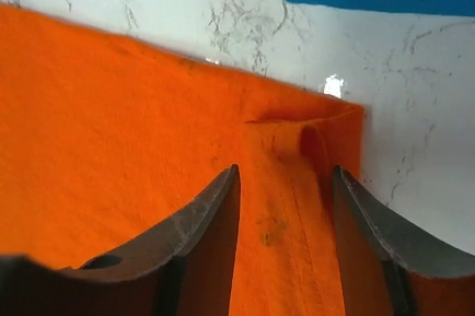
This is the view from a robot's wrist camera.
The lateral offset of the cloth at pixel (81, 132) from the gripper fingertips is 11.7 cm left.
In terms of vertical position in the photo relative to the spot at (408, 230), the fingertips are further up.
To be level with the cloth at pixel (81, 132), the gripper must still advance 7.4 cm.
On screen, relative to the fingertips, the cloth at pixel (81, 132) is higher.
